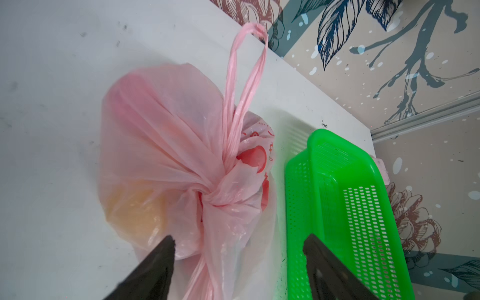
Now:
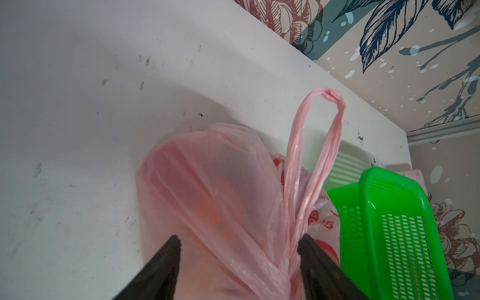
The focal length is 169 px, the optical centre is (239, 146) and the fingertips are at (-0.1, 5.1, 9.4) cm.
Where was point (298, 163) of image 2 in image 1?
[233, 78]
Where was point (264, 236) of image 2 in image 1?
[202, 129]
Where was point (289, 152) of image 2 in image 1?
[227, 71]
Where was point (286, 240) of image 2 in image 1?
[223, 136]
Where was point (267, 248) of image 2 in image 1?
[205, 138]
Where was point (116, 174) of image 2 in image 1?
[86, 104]
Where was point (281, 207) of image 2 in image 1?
[220, 113]
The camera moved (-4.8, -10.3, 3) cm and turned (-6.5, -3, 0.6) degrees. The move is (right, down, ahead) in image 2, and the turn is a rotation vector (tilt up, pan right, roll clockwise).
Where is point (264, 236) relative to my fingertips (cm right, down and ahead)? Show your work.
Same point in image 1: (202, 129)
Lens distortion: small
With the camera's turn undone = (202, 129) rotated by (6.5, 3, -0.6) degrees = (210, 110)
Disparity in y = 110 - 236 = -126 px
Pixels from centre = 110 - 146 = -36 px
Depth = (focal length * move down - pixels from centre * move ahead) / disparity = (169 * (-10.3) - (-36) * 3) / (-126) = (-1740.7 - (-108)) / (-126) = -1632.7 / (-126) = 13.0 cm
Right of the camera ~ 1.9 cm
Down from the camera ~ 6.4 cm
From the fingertips = (right, down, depth) - fingertips = (1.9, 6.4, 13.0) - (-0.1, 5.1, 9.4) = (2.0, 1.3, 3.6) cm
Would closing now pinch that exact spot? no
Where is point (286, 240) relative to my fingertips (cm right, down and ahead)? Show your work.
Same point in image 1: (223, 136)
Lens distortion: small
With the camera's turn undone = (223, 136) rotated by (6.5, 3, -0.6) degrees = (232, 117)
Disparity in y = 117 - 240 = -123 px
Pixels from centre = 117 - 146 = -29 px
Depth = (focal length * move down - pixels from centre * move ahead) / disparity = (169 * (-10.3) - (-29) * 3) / (-123) = (-1740.7 - (-87)) / (-123) = -1653.7 / (-123) = 13.4 cm
Right of the camera ~ 3.8 cm
Down from the camera ~ 7.0 cm
From the fingertips = (right, down, depth) - fingertips = (3.8, 7.0, 13.4) - (-0.1, 5.1, 9.4) = (3.9, 1.9, 4.0) cm
Would closing now pinch that exact spot? no
